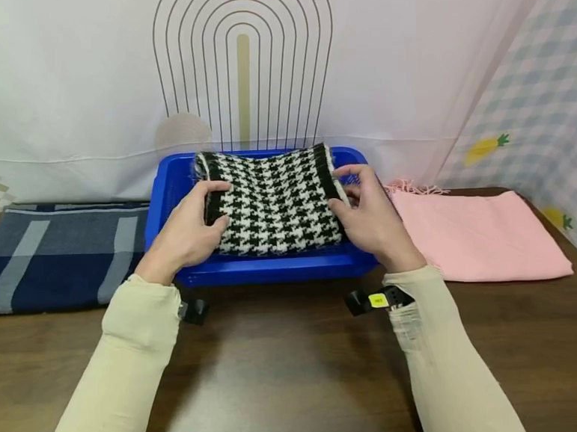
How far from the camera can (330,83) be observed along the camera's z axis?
54.3 cm

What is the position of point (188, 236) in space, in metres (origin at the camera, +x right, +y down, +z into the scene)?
(-0.106, 0.025, 0.371)

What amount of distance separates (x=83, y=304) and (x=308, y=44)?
510mm

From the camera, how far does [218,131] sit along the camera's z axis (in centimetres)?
57.6

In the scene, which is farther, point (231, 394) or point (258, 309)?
point (258, 309)

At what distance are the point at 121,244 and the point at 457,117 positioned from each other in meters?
0.58

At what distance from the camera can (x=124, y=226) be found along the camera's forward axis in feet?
1.86

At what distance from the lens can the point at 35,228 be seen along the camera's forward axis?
547mm

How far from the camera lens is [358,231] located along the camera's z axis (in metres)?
0.41

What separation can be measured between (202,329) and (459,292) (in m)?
0.38

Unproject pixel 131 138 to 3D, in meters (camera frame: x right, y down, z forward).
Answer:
(-0.245, -0.135, 0.530)

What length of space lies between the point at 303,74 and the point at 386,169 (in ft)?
0.85

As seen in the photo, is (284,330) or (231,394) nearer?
(231,394)

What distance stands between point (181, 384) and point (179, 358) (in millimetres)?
34

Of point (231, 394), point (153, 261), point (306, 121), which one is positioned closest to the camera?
point (153, 261)

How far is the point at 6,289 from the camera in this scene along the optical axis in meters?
0.46

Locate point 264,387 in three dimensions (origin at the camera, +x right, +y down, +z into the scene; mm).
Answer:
(-30, 228, 440)

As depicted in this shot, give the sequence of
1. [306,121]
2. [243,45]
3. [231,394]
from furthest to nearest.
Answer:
1. [306,121]
2. [243,45]
3. [231,394]

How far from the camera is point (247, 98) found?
53.9 cm

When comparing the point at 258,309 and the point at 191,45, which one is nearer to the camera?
the point at 191,45

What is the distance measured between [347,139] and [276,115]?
137mm

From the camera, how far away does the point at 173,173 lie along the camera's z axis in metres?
0.57

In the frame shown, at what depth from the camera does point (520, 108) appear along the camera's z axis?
0.61 m
